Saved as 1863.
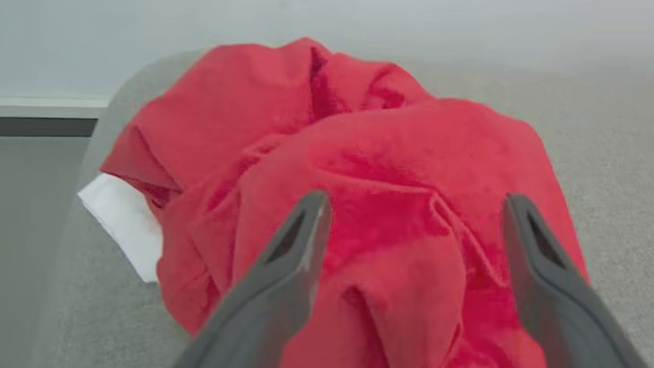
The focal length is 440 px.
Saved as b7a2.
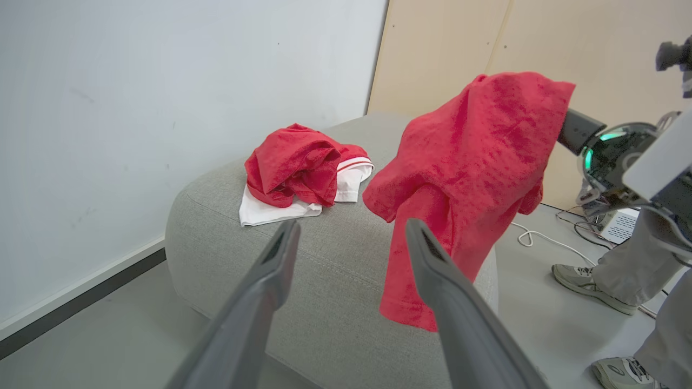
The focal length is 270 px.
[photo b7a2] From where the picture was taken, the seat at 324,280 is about 352 millimeters away.
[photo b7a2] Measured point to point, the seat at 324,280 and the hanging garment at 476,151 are 247 millimeters apart.
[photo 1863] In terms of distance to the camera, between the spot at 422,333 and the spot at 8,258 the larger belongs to the spot at 8,258.
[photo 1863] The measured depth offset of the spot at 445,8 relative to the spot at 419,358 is 427 millimeters.
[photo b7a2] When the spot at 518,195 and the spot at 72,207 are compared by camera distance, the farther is the spot at 72,207.
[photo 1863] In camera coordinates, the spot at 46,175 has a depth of 723 millimeters.
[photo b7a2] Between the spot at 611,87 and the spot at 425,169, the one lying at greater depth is the spot at 611,87.
